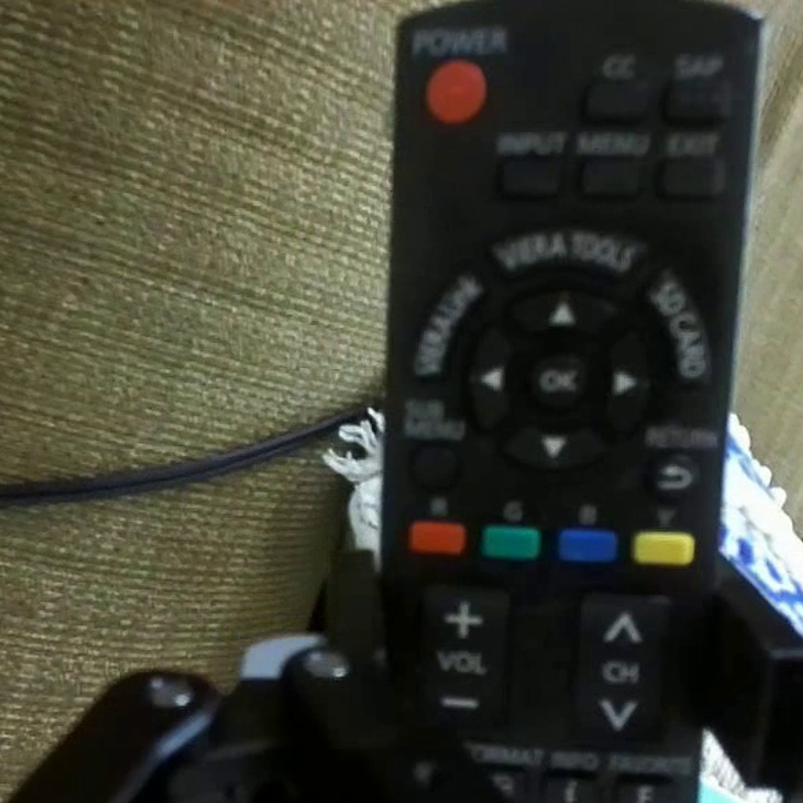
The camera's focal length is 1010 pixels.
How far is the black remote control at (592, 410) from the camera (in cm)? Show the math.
Real size ≈ 4.9 cm
Edges: (386, 401), (726, 417)
Size in pixels = √((726 - 386)² + (417 - 401)²) = 340 px
Distance from the camera = focal length × real size / size in pixels = 1010 × 4.9 / 340 = 14.6 cm
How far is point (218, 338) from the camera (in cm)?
33.8
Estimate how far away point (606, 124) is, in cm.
14.0
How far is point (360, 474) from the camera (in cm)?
35.6
